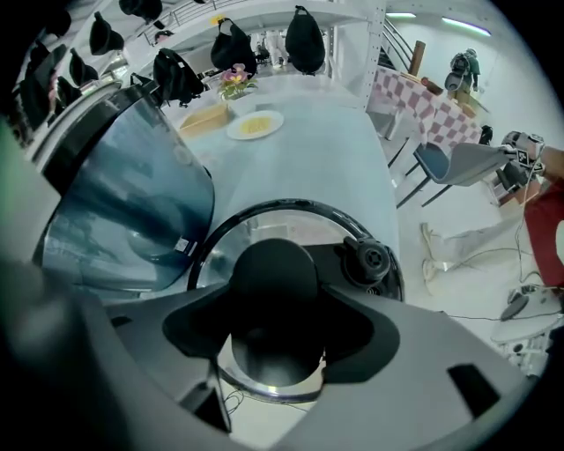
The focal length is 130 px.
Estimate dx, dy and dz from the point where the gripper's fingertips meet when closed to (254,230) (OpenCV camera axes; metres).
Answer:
(-0.030, -0.041, 0.076)

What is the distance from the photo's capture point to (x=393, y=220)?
17.3 cm

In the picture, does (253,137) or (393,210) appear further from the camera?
(253,137)

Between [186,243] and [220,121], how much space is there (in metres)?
0.385

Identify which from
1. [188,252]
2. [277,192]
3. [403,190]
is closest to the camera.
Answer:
[188,252]

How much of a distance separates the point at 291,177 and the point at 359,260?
6.66 inches

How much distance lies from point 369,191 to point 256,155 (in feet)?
0.753

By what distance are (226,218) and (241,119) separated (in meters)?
0.325

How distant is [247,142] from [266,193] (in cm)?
16.7

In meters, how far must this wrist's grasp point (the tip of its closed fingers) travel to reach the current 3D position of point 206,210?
0.146

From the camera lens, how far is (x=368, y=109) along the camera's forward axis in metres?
0.978

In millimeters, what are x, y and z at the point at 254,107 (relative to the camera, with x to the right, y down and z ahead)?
(-83, -354, 335)

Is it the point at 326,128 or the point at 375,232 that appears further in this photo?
the point at 326,128

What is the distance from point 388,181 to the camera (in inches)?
7.91

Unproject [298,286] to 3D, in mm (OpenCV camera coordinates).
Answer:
(13, 49, 95)

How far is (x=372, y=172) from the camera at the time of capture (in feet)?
0.695

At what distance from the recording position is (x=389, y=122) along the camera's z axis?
3.388ft

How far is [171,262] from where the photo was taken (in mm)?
130

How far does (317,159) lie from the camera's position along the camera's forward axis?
0.773 feet

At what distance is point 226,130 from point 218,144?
58mm

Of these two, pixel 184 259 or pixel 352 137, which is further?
pixel 352 137

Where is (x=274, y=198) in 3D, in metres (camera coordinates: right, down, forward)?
(-0.010, -0.037, 0.212)

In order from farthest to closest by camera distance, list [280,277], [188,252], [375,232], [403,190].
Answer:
[403,190]
[375,232]
[188,252]
[280,277]

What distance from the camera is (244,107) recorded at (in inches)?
12.40

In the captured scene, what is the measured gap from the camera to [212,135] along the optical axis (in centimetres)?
32.9

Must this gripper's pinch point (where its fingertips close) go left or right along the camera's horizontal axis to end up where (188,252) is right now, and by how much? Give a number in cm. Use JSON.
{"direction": "left", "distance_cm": 11.2}
